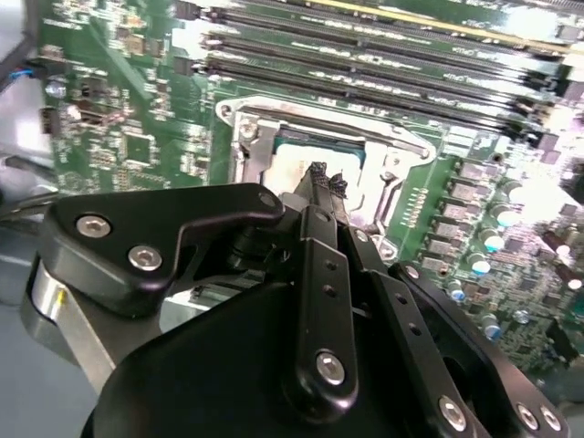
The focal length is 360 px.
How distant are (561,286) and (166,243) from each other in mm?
203

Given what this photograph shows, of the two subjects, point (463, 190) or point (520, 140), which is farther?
point (463, 190)

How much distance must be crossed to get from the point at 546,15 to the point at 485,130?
0.04 meters

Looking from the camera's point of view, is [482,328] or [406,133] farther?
[482,328]

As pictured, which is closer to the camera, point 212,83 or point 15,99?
point 212,83

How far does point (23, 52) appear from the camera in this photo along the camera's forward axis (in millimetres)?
154

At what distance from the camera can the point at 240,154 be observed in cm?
17.5

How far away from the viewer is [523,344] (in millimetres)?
208

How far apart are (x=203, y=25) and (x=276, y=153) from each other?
0.203 feet

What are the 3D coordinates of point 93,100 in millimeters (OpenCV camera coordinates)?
(-95, -56, 173)

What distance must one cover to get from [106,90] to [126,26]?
0.03m

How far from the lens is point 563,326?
0.19 metres

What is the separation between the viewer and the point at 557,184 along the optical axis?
0.537 ft

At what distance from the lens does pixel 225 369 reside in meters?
0.06

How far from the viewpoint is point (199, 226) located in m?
0.09

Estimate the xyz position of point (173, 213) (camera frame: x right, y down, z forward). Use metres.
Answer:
(-0.028, -0.001, 0.087)

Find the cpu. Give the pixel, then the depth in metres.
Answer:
(294,172), 0.172 metres

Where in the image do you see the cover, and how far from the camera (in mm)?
(315, 118), 165 mm

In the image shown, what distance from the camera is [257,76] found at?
0.16 m
